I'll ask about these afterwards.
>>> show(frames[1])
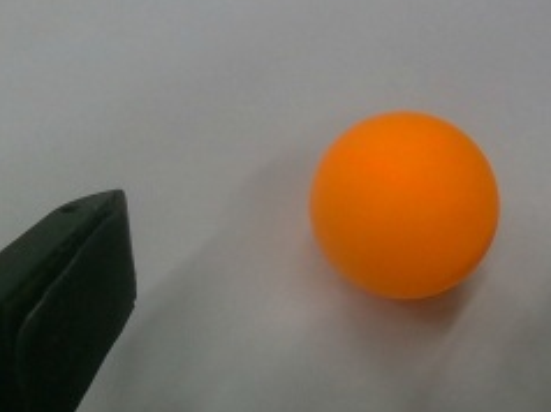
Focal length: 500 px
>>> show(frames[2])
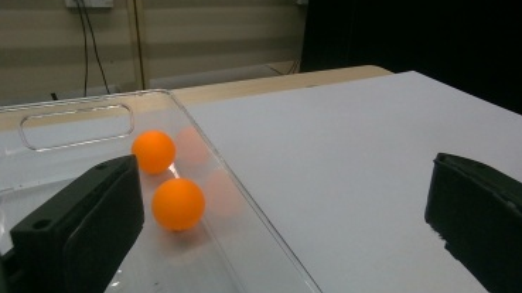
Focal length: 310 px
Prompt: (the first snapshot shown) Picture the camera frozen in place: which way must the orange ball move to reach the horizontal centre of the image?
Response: left

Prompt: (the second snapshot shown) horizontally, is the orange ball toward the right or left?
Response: left

